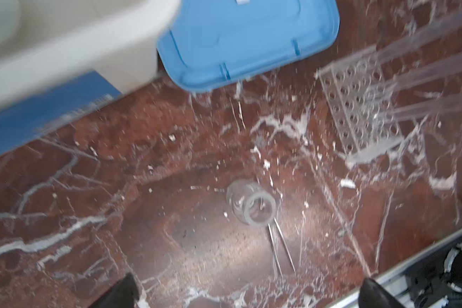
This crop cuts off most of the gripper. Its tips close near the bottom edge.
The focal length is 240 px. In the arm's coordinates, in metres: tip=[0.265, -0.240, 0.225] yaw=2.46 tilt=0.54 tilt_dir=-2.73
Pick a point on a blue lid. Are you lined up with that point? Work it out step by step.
Blue lid: at (257, 19)
Where the gripper would land: (198, 202)
Offset right in the image ≈ 0.077 m
Offset up in the image ≈ 0.221 m
Image right, in the arm's axes = (cos(yaw), sin(yaw)) = (cos(2.46), sin(2.46)) = (-0.777, 0.630)
Image up, in the arm's axes = (-sin(yaw), cos(yaw)) = (-0.630, -0.777)
Move = offset right · image right + offset up · image up = 0.077 · (-0.777, 0.630) + 0.221 · (-0.630, -0.777) = (-0.199, -0.123) m
Target = tip + move = (0.265, -0.240) + (-0.199, -0.123) = (0.066, -0.363) m
Length of the move = √((-0.199)² + (-0.123)²) = 0.234 m
Lined up (within 0.02 m)? 0.234 ≥ 0.02, so no
